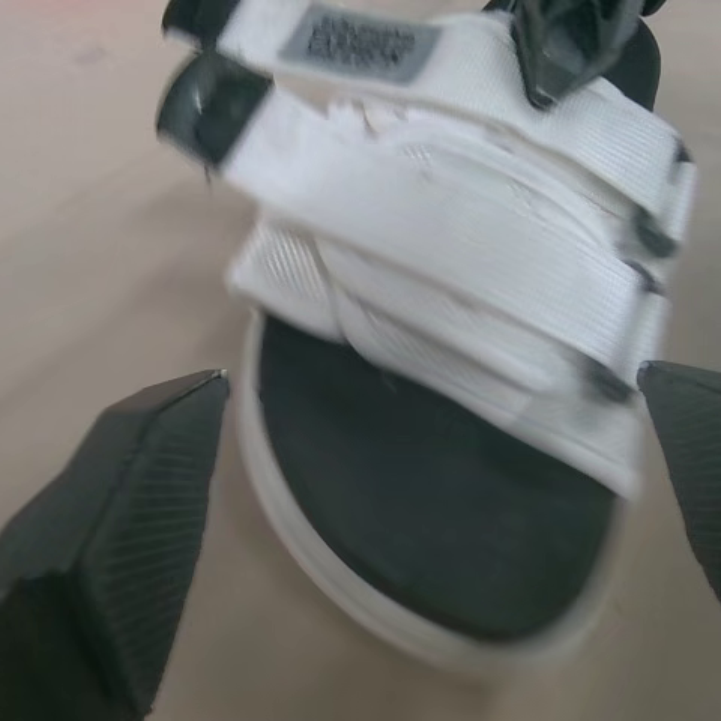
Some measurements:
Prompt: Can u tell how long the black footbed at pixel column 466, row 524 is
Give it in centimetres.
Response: It's 7.1 centimetres long.

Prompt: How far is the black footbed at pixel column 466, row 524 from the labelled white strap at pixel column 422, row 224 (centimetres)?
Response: Looks like 6.9 centimetres.

